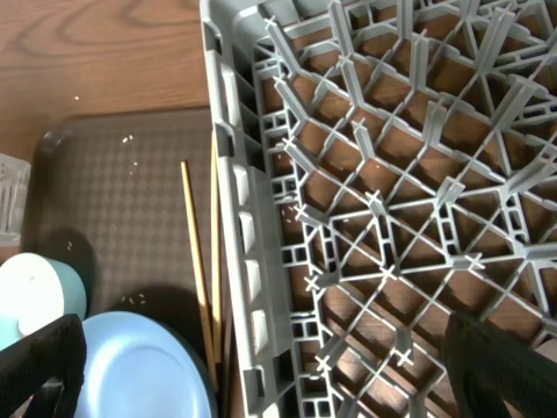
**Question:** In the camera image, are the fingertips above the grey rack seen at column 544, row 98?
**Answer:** no

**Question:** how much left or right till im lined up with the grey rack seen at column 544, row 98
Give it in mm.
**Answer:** right: 220

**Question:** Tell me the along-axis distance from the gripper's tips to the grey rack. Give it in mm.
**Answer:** 236

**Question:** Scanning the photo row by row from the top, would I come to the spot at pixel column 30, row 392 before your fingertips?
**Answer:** no

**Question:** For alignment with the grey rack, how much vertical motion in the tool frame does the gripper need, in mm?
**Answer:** up: 27

